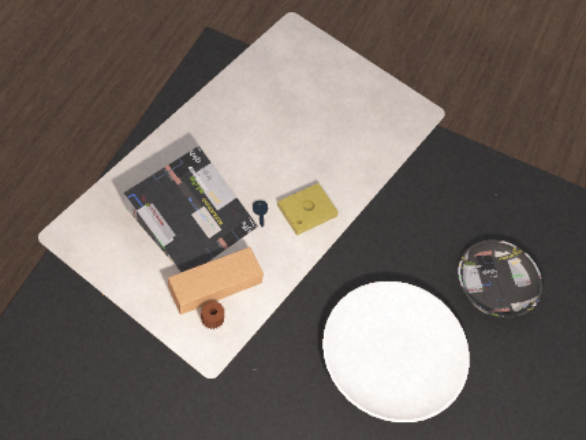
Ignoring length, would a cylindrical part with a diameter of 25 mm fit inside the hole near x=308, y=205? No
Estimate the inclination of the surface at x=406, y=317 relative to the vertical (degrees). 59°
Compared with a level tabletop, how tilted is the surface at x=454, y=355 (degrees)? 47°
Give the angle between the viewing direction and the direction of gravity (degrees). 30°
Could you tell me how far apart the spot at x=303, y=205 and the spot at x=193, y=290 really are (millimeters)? 200 mm
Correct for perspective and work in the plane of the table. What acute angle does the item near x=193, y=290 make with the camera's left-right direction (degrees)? 26°
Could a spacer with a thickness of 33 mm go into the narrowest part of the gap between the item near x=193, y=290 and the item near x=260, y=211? Yes
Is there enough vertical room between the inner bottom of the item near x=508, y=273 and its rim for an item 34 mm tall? No
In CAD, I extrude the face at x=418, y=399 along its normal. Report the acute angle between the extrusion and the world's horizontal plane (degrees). 56°
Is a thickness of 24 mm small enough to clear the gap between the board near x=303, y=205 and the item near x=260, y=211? No
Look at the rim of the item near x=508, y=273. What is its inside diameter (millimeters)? 104 mm
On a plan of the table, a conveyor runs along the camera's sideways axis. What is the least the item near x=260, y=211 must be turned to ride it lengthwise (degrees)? 84°
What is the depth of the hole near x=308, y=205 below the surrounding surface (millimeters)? 7 mm
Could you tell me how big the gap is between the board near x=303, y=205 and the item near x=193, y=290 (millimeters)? 71 mm
